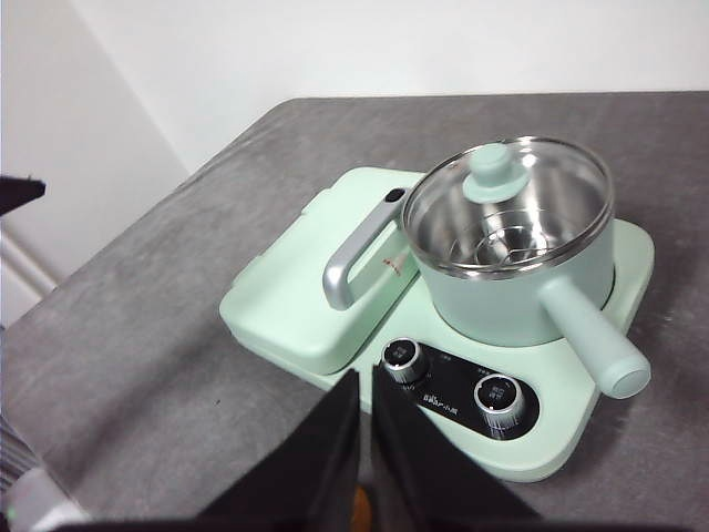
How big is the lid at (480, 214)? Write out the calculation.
Real size ≈ 15.1 cm
Endpoints: (408, 235), (611, 178)
Size in pixels = √((611 - 408)² + (235 - 178)²) = 211 px
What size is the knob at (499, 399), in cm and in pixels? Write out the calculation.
Real size ≈ 3.7 cm
Endpoints: (490, 374), (509, 426)
Size in pixels = √((509 - 490)² + (426 - 374)²) = 55 px
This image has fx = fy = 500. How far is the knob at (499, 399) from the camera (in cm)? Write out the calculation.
Distance = focal length × real size / size in pixels = 500 × 3.7 / 55 = 33.6 cm
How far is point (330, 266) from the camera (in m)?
0.434
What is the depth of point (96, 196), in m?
1.371
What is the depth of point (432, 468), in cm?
7.7
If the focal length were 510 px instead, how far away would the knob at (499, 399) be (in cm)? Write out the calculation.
Distance = focal length × real size / size in pixels = 510 × 3.7 / 55 = 34.3 cm
